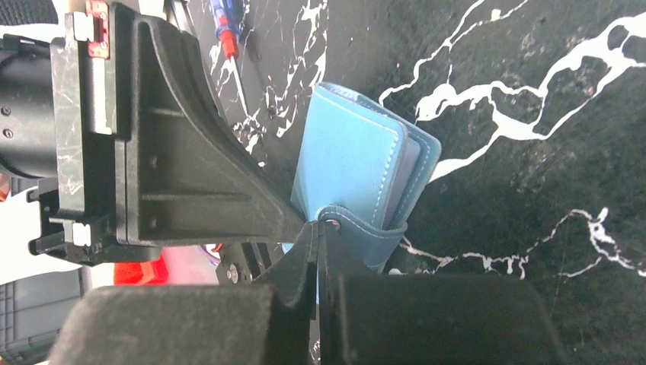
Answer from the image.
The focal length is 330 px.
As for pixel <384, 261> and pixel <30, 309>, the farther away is pixel <30, 309>.
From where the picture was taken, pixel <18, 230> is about 25.8 centimeters away.
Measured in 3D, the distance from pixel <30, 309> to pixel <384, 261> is 232.4 centimeters.
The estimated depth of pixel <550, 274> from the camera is 11.1 centimeters.
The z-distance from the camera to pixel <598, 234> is 9.9 centimeters.
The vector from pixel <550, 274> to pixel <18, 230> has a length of 35.1 centimeters.
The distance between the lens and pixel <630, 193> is 9.3 centimeters.
